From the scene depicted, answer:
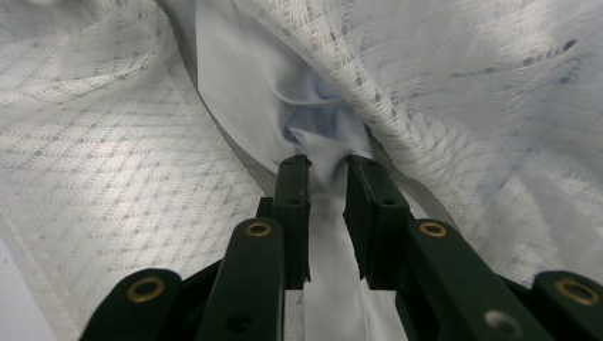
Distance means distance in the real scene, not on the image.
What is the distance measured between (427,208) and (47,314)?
0.153m

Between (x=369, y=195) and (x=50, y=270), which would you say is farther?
(x=50, y=270)

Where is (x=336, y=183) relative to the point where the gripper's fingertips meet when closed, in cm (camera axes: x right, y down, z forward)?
(0.5, -0.1, 0.9)

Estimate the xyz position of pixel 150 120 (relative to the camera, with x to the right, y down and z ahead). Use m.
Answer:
(-0.069, -0.023, 0.141)

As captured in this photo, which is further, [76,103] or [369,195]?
[76,103]

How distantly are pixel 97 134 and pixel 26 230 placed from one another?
4.6 centimetres

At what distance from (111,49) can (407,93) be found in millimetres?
133

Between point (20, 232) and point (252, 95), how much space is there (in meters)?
0.105

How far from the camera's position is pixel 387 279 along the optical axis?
0.267ft

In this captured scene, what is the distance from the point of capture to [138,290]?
58 millimetres

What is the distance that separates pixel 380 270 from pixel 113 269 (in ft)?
0.345

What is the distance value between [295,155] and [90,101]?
9.7 cm

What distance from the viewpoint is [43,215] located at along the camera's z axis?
0.402 feet

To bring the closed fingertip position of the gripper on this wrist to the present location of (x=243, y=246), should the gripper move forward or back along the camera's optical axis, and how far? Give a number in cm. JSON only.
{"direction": "back", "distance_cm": 4.7}

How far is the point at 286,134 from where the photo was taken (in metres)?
0.117

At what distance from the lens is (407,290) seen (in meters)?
0.074

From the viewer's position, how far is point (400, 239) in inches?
3.06

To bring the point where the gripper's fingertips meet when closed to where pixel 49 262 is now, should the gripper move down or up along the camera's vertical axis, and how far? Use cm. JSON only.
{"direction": "down", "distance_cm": 2.9}

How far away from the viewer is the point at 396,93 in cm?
10.0

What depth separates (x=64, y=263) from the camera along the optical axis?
11.9 centimetres

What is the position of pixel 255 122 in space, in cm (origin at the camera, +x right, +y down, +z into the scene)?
(-1.8, -1.8, 12.1)

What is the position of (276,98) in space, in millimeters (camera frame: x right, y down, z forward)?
(-9, -25, 109)

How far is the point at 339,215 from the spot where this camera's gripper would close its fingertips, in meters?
0.017

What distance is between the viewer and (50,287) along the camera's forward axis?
0.117 meters

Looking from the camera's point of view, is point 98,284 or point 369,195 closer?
point 369,195
